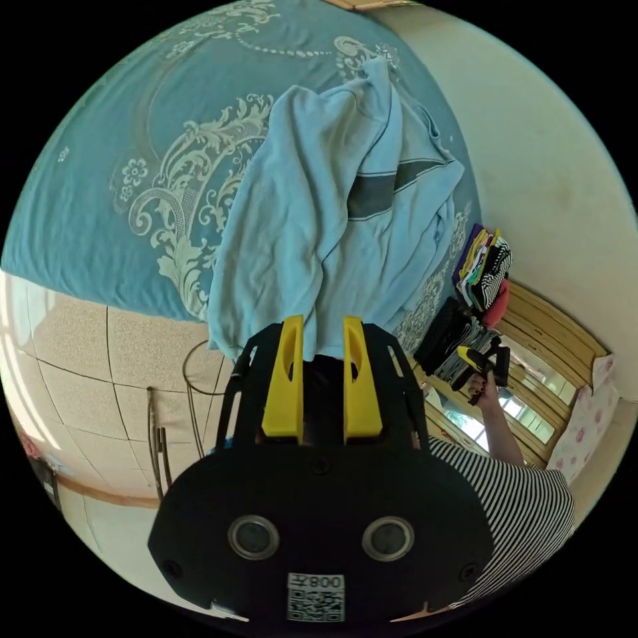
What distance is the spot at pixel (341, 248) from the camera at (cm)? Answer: 34.2cm
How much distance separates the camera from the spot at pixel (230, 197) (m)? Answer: 0.204m
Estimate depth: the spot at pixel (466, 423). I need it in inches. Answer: 49.0in
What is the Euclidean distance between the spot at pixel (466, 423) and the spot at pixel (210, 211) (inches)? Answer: 82.7in
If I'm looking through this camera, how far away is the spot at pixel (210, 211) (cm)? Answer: 19.9cm
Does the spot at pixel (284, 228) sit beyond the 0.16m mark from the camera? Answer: yes
